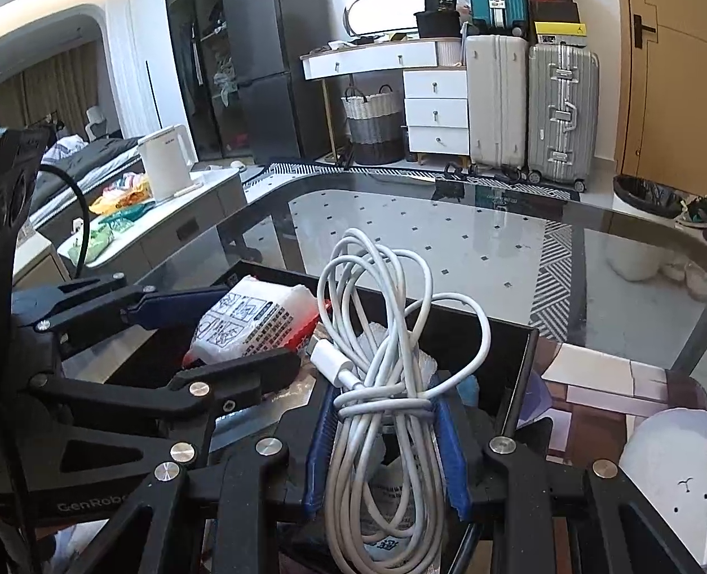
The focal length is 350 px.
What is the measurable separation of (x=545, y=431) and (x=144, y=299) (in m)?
0.185

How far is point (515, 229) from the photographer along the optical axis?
36.4cm

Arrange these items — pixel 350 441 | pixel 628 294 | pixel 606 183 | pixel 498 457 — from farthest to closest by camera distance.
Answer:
pixel 606 183 > pixel 628 294 > pixel 350 441 > pixel 498 457

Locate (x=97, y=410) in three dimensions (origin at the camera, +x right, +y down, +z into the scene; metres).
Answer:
(-0.084, 0.039, 0.084)

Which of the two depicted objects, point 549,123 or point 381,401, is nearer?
point 381,401

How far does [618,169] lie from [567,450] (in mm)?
2226

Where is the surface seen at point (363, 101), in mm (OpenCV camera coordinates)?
(36, -1044, 1754)

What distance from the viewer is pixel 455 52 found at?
1.389 m

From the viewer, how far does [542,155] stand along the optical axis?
1.429 meters

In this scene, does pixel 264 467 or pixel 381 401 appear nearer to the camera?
pixel 264 467

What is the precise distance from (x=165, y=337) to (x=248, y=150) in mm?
2698

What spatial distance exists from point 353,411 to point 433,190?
17.04 inches

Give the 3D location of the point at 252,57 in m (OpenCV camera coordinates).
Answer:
(-0.713, -1.533, 1.883)

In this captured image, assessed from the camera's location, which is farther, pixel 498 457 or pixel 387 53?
pixel 387 53

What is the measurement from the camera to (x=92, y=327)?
0.413 feet

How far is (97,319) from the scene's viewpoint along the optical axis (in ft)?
0.421

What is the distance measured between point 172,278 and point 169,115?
320.6cm

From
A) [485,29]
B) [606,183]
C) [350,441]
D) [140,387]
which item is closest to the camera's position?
[350,441]

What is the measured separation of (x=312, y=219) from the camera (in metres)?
0.447

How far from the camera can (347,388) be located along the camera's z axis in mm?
109

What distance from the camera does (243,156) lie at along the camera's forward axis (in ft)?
8.471

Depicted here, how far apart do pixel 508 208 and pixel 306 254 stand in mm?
261

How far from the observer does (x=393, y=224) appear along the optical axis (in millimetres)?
407
